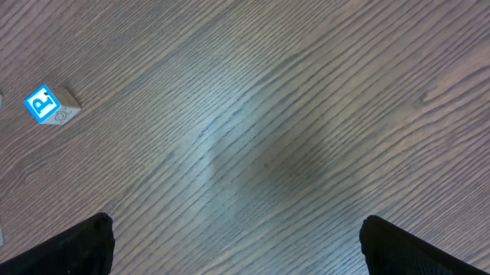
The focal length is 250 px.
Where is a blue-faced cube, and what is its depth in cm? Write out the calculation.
Position in the image: (51, 105)
Endpoints: (35, 118), (68, 91)
Apparent size = sqrt((68 - 35)^2 + (118 - 91)^2) = 43 px
True size ≈ 4.2 cm
Distance = focal length * true size / apparent size = 250 * 4.2 / 43 = 24.4 cm
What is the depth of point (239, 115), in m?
0.27
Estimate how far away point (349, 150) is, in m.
0.26
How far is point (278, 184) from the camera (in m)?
0.27
